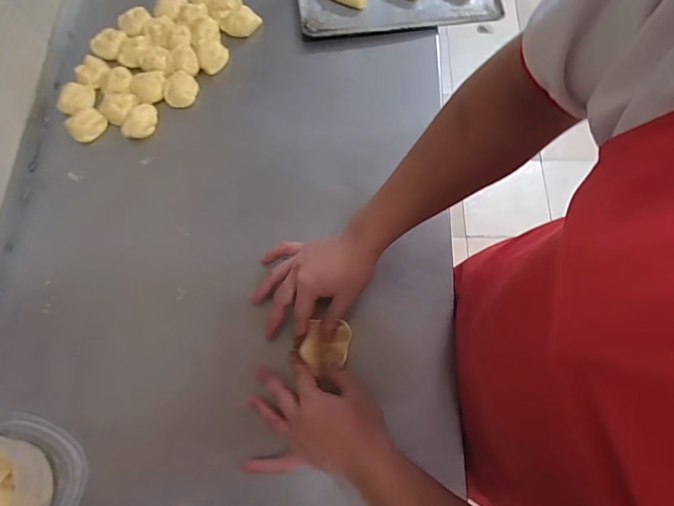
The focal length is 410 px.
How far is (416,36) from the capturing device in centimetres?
66.5

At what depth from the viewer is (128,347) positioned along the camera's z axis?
1.732 ft

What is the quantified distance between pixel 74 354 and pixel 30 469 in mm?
133

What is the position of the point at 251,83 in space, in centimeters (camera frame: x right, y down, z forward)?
(-13.7, -27.2, 66.5)

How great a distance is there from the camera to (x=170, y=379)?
513 mm

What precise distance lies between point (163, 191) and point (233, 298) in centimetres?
19.2

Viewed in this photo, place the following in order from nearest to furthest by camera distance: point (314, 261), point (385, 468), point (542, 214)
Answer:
point (385, 468) < point (314, 261) < point (542, 214)

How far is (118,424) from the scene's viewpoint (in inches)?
19.41

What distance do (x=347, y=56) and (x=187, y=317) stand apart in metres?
0.47

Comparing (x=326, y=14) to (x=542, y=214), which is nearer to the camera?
(x=326, y=14)

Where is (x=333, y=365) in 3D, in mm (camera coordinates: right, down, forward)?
(-4, 133, 489)

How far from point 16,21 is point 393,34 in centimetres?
57.0

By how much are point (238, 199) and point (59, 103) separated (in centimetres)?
32.8

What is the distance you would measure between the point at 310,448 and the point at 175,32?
0.65m

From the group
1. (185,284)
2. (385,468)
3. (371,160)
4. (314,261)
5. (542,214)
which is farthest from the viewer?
(542,214)

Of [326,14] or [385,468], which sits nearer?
[385,468]

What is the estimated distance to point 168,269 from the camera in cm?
55.8

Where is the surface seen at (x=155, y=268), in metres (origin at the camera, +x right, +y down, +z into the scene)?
(-0.245, 0.021, 0.558)

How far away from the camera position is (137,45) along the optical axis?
66.2cm

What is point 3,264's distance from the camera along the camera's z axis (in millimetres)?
573

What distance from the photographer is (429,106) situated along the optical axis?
0.65 metres

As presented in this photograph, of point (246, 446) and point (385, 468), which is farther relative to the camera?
point (246, 446)

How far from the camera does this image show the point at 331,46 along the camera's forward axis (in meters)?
0.67
